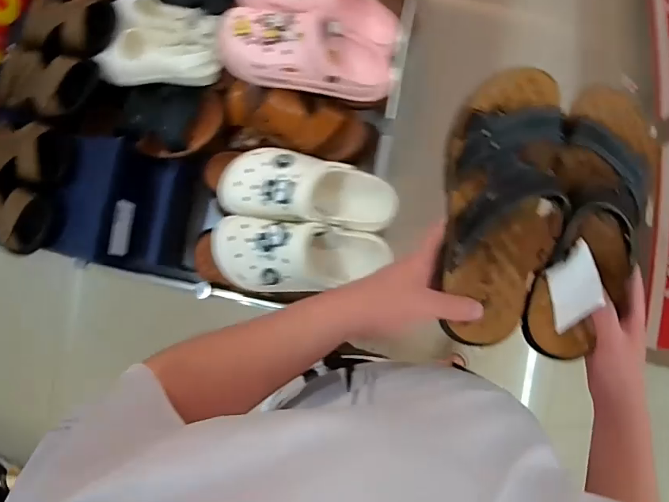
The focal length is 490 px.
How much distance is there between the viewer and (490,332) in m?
0.432

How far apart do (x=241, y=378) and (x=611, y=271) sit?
33.5 cm

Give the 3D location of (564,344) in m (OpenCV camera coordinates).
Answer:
(0.207, 0.088, 0.401)

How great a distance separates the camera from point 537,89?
0.418m

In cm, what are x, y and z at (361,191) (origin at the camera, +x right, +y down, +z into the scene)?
(3.9, -8.6, 70.3)

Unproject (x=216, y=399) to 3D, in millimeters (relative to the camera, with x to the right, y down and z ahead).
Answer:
(-97, 118, 369)

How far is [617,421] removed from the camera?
0.389m

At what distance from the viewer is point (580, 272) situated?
348 mm

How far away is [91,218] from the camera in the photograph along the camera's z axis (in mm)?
650

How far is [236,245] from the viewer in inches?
25.63

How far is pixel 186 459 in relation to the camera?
20.8cm

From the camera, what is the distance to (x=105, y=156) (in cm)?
64.6

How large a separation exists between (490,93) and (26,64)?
2.239 ft

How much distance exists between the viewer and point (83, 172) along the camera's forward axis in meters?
0.645
